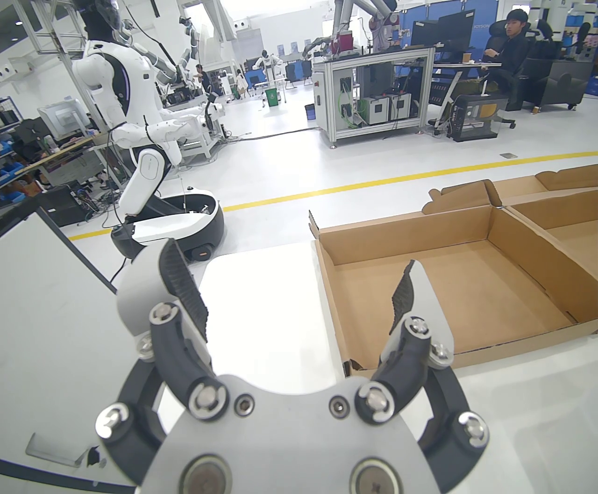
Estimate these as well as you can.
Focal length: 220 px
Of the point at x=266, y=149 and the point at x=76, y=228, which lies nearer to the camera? point at x=76, y=228
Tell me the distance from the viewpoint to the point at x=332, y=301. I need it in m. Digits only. 0.3
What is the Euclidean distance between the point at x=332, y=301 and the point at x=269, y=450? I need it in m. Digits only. 0.2
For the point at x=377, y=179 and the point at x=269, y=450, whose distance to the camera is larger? point at x=377, y=179
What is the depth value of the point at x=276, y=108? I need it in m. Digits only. 5.0
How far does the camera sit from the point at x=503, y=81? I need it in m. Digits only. 2.3
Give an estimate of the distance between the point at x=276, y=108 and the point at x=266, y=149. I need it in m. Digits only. 2.6
